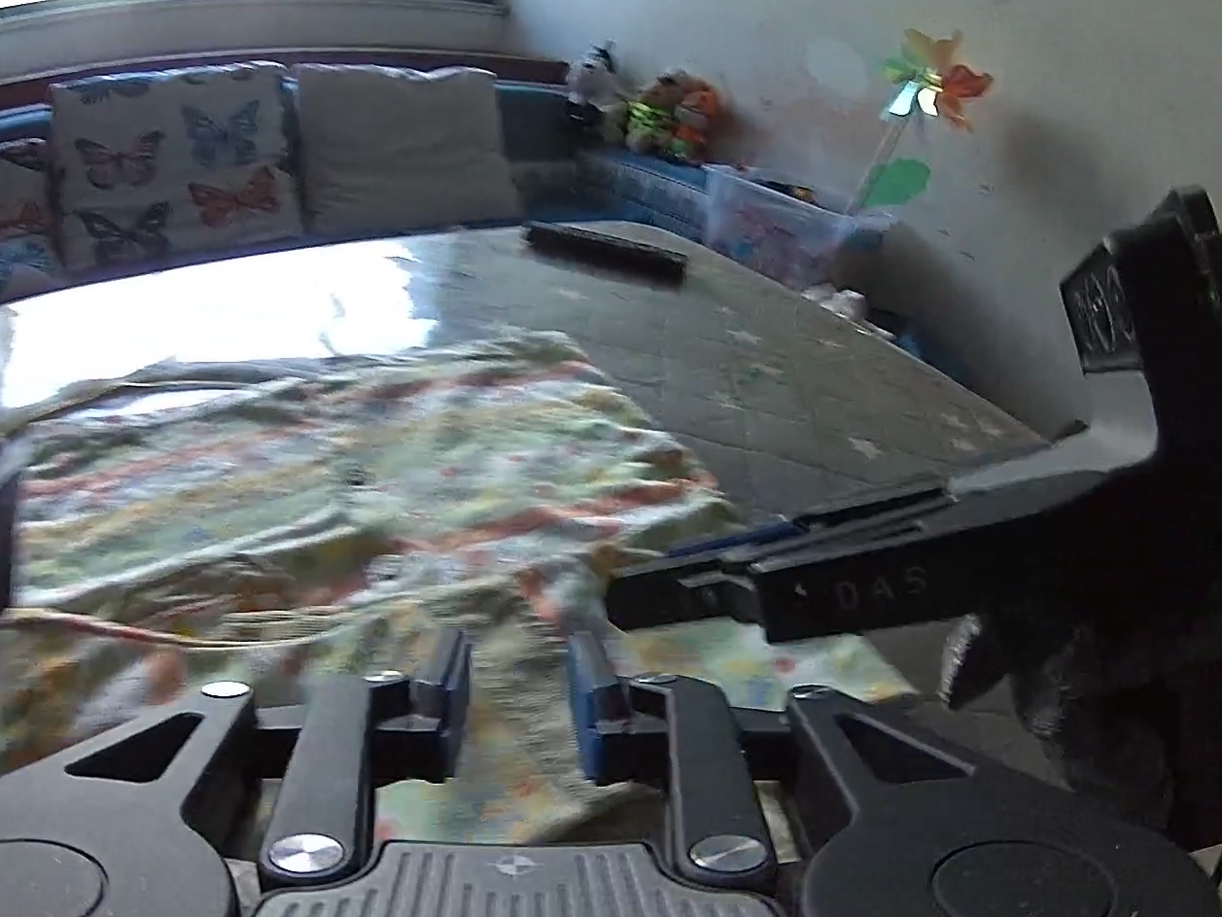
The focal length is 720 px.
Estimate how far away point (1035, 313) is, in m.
1.324
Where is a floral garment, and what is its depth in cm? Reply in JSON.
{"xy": [359, 509], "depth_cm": 32.2}
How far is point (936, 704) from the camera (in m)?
0.258
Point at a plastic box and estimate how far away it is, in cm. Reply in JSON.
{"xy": [767, 227], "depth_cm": 160.9}
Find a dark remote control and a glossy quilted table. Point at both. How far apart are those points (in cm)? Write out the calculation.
Dark remote control: at (607, 251), depth: about 67.9 cm
Glossy quilted table: at (757, 363), depth: about 52.5 cm
Offset in the image plane: about 16.3 cm
Depth offset = 67.9 - 52.5 = 15.4 cm
Distance = sqrt(offset in the image plane^2 + depth offset^2) = sqrt(16.3^2 + 15.4^2) = 22.4 cm
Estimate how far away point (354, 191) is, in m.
1.787
